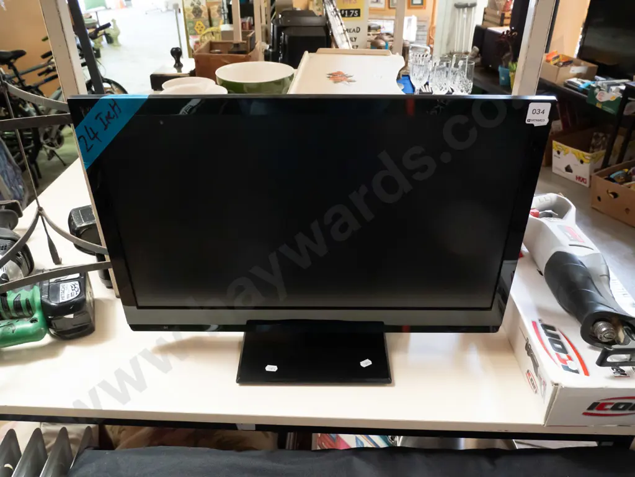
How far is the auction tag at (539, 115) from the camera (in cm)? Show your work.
Edges: (526, 114), (549, 114)
True size ≈ 2.7 cm
Apparent size = 549 - 526 = 23 px
Focal length ≈ 510 px
Distance = focal length × true size / apparent size = 510 × 2.7 / 23 = 59.9 cm
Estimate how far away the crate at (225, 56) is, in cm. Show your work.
Edges: (195, 67), (257, 49)
True size ≈ 26.3 cm
Apparent size = √((257 - 195)² + (67 - 49)²) = 65 px
Distance = focal length × true size / apparent size = 510 × 26.3 / 65 = 206.4 cm
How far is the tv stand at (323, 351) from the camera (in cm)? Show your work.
Edges: (239, 354), (388, 354)
True size ≈ 23.4 cm
Apparent size = 388 - 239 = 149 px
Distance = focal length × true size / apparent size = 510 × 23.4 / 149 = 80.1 cm
